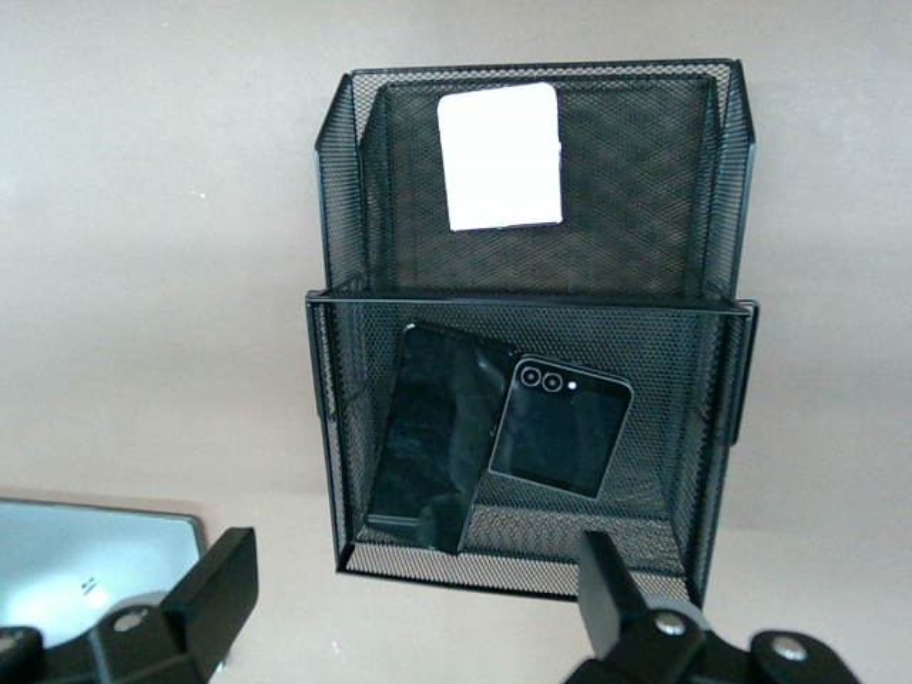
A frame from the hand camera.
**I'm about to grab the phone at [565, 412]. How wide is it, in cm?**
Probably around 7.2 centimeters.

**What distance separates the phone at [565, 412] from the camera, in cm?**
33.5 centimeters or so.

